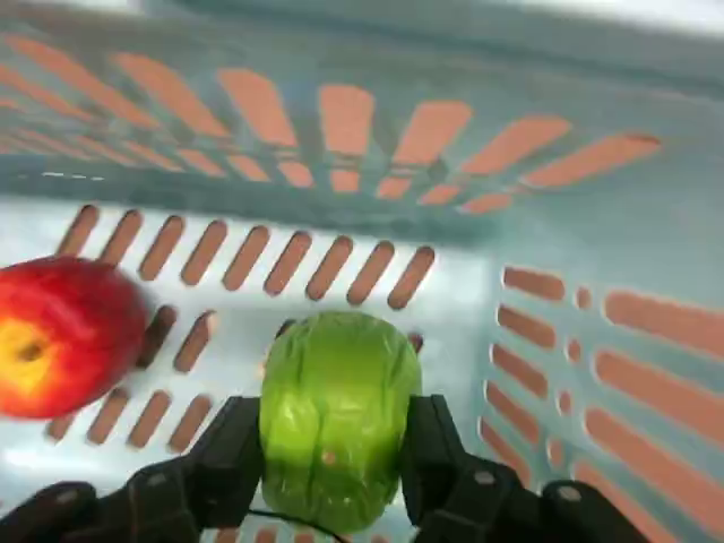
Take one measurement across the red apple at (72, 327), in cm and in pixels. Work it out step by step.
Real size ≈ 6.7 cm
Edges: (72, 257), (72, 410)
Size in the image = 410 − 257 = 153 px
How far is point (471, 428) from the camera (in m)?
0.229
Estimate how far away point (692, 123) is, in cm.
7.9
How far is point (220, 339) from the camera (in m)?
0.232
